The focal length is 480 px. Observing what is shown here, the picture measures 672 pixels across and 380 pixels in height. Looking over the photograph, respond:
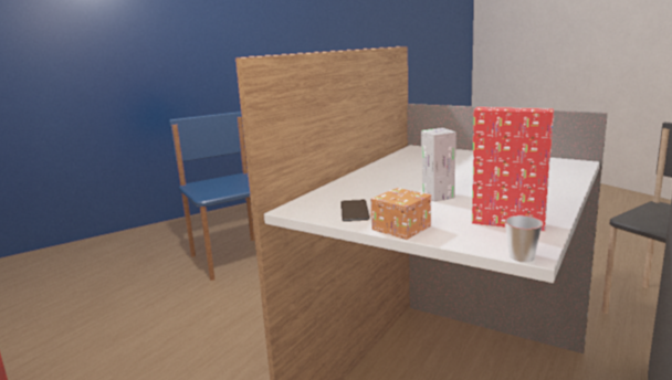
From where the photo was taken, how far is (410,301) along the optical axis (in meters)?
2.312

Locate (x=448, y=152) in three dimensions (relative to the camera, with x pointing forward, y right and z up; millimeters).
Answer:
(1326, 318, 105)

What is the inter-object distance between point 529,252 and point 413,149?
1.076 meters

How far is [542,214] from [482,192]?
0.486 feet

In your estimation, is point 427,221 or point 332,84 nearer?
point 427,221

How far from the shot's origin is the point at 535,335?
1993mm

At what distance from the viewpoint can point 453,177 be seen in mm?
1354

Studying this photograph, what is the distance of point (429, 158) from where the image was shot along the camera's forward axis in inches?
52.74

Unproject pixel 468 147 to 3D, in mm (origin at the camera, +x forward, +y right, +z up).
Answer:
(1925, 546, 175)

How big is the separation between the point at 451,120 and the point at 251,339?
50.81 inches

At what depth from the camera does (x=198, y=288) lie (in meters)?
2.669

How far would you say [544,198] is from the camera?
3.569ft

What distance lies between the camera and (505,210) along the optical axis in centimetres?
113.6

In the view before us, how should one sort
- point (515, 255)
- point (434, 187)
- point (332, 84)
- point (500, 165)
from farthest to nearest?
point (332, 84) → point (434, 187) → point (500, 165) → point (515, 255)

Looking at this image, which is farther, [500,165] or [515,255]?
[500,165]

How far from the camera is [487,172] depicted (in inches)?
44.34

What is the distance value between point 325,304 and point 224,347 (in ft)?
2.258
